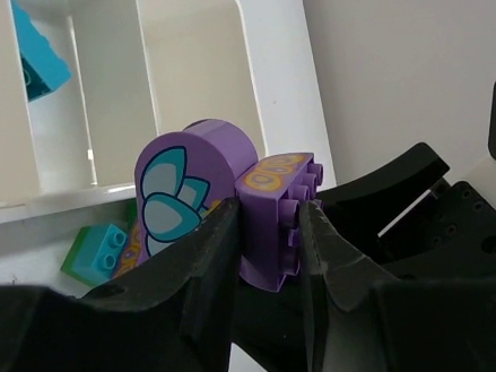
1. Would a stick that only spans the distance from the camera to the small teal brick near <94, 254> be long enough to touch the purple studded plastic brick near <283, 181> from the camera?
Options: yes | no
yes
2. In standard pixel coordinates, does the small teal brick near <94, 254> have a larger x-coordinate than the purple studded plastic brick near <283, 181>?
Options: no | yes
no
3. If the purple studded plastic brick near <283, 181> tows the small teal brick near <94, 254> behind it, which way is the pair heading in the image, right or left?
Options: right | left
right
